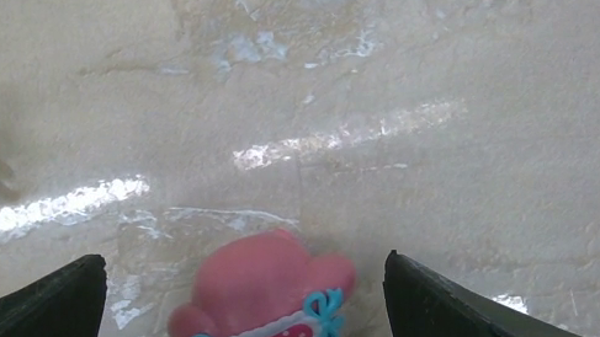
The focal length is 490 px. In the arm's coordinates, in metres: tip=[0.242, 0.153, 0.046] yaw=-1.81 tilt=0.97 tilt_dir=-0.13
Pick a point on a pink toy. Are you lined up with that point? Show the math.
Pink toy: at (264, 305)
Going straight down, the gripper lands at: (243, 266)
Offset right in the picture ≈ 0.009 m
Offset up in the picture ≈ -0.010 m
Picture right, in the arm's axes = (cos(yaw), sin(yaw)) = (cos(-1.81), sin(-1.81)) = (-0.237, -0.972)
Picture up, in the arm's axes = (-sin(yaw), cos(yaw)) = (0.972, -0.237)
Move = offset right × picture right + offset up × picture up = 0.009 × (-0.237, -0.972) + (-0.010) × (0.972, -0.237) = (-0.012, -0.006) m
Goal = tip + move = (0.242, 0.153) + (-0.012, -0.006) = (0.230, 0.147) m
Distance to move = √((-0.012)² + (-0.006)²) = 0.013 m
Lined up (within 0.02 m)? 0.013 < 0.02, so yes
